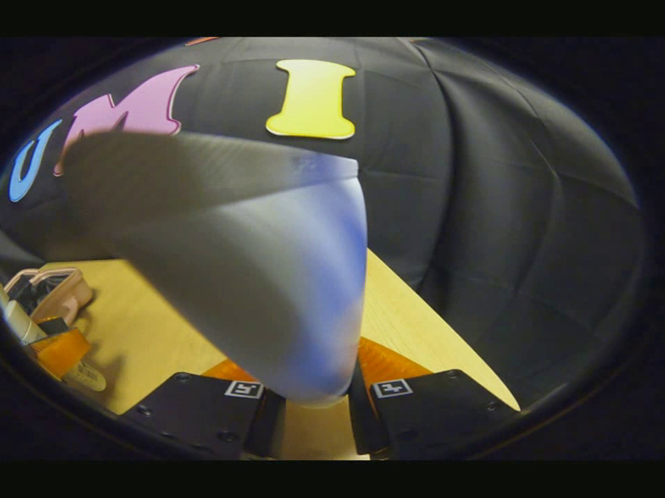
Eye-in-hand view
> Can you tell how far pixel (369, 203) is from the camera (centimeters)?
Approximately 44.6 cm.
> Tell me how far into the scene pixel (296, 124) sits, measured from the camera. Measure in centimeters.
Approximately 31.2 cm.
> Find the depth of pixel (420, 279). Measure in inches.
Approximately 25.7 in.
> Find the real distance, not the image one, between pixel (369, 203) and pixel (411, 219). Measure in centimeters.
Approximately 13.3 cm.
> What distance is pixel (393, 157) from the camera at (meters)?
Approximately 0.397 m.
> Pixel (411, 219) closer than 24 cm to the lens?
No.
